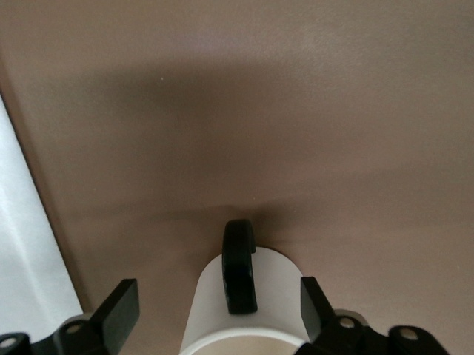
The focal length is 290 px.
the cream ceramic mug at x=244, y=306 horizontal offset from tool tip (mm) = 13 right
